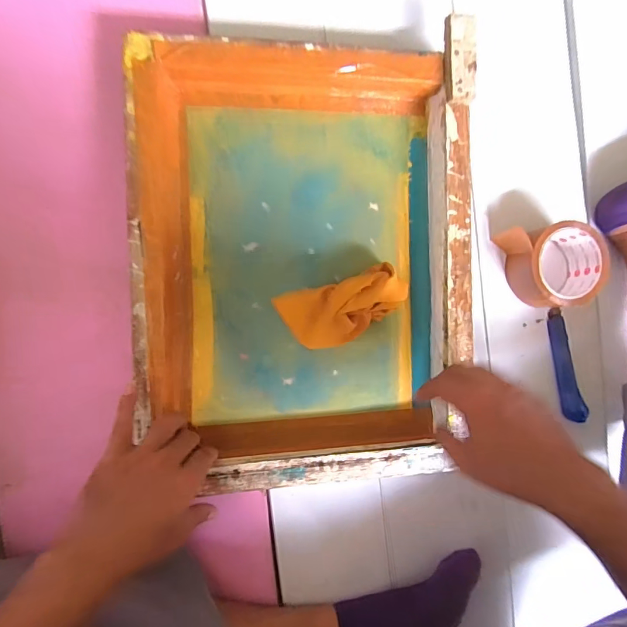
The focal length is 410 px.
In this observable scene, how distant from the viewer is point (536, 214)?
0.505 metres

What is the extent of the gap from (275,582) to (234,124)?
1.718 feet

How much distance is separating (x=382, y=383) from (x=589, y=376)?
28.9 cm

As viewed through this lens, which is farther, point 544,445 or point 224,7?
point 224,7

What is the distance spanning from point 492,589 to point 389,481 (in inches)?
7.63

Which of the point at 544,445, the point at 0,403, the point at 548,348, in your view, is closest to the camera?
the point at 544,445

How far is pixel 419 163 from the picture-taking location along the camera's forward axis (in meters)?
0.495

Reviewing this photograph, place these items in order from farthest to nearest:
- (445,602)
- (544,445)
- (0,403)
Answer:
(445,602) → (0,403) → (544,445)

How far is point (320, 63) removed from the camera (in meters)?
0.436

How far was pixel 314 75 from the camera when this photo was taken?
1.458 ft

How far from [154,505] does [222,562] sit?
18.0 centimetres

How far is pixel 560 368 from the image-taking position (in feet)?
1.703

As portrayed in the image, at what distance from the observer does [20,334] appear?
41.1 cm

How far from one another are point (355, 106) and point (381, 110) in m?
0.031

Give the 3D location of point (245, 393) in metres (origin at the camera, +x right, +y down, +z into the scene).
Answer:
(-0.077, 0.091, 0.454)

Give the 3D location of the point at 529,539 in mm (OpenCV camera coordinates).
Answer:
(267, 281, 501)

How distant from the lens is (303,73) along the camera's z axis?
0.443 m

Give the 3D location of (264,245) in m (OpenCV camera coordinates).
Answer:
(-0.055, -0.075, 0.458)

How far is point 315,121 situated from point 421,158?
131mm

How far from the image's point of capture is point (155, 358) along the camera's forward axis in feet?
1.313

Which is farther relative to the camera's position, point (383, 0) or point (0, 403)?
point (383, 0)

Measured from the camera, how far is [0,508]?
395mm

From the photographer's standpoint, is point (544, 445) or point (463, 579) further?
point (463, 579)
